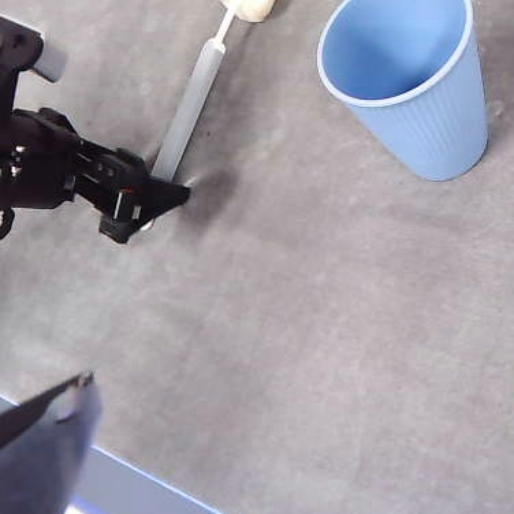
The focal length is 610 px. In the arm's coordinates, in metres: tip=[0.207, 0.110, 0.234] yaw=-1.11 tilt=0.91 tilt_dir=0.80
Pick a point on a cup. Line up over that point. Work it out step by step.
Cup: pixel (398, 56)
Spot straight below the gripper: (486, 502)
Error right in the image ≈ -0.012 m
Error up in the image ≈ 0.246 m
Image right, in the arm's axes = (cos(yaw), sin(yaw)) = (cos(-1.11), sin(-1.11)) = (0.445, -0.896)
Image up, in the arm's axes = (-sin(yaw), cos(yaw)) = (0.896, 0.445)
Move = error right × image right + error up × image up = -0.012 × (0.445, -0.896) + 0.246 × (0.896, 0.445) = (0.215, 0.120) m
Goal = tip + move = (0.207, 0.110) + (0.215, 0.120) = (0.422, 0.230) m
Length of the move = √(0.215² + 0.120²) = 0.246 m
Lined up before the move (within 0.02 m)? 0.246 ≥ 0.02, so no
